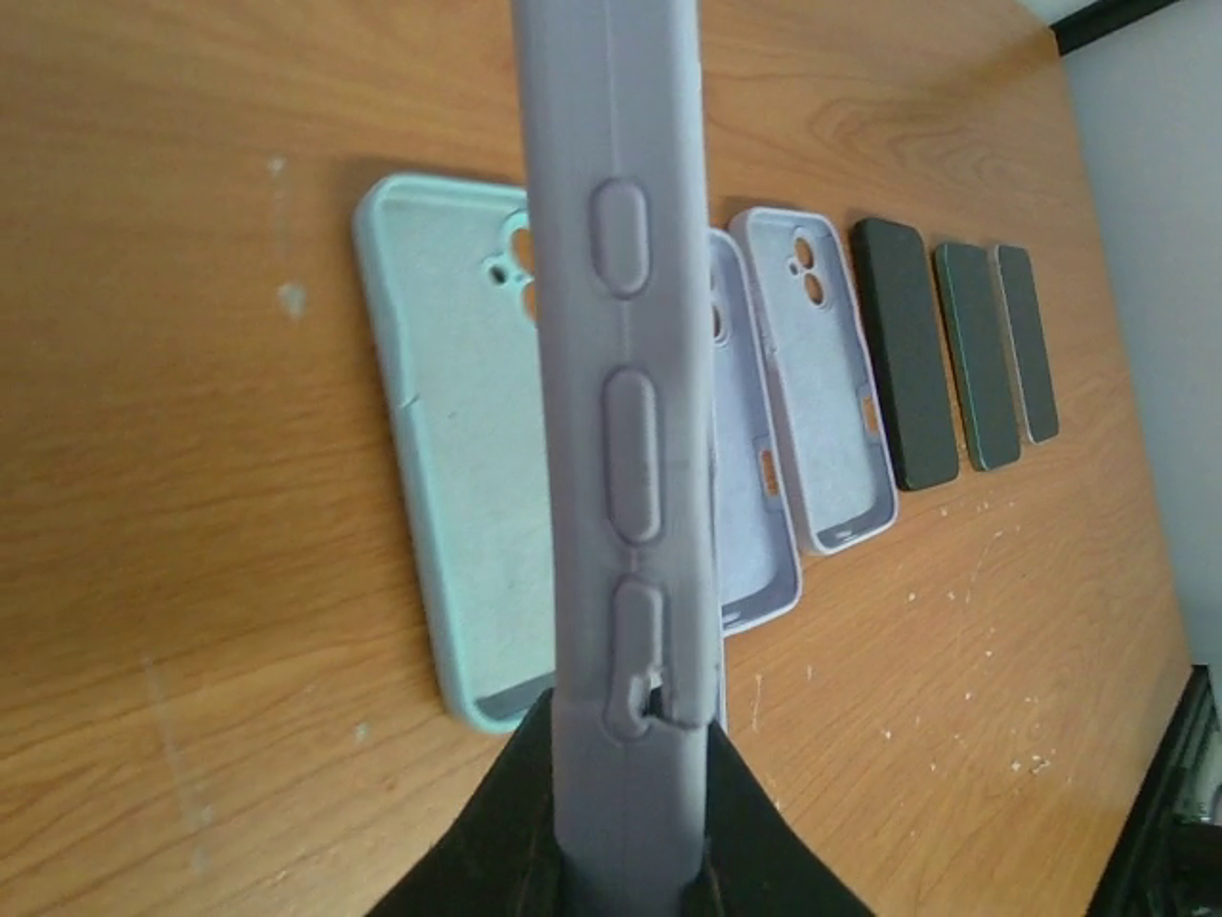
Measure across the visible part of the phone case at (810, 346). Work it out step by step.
Physical span: about 15.3 cm
Edge pixels: (782, 210), (852, 543)
Span in pixels = sqrt((852 - 782)^2 + (543 - 210)^2) = 340 px
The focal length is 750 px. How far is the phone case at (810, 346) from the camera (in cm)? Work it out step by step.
Distance from the camera = focal length * physical span / span in pixels = 750 * 15.3 / 340 = 33.8 cm
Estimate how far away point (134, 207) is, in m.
0.163
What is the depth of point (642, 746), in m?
0.052
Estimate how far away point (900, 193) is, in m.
0.448
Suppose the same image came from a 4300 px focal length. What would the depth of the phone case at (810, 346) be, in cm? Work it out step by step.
Distance from the camera = focal length * physical span / span in pixels = 4300 * 15.3 / 340 = 193.5 cm
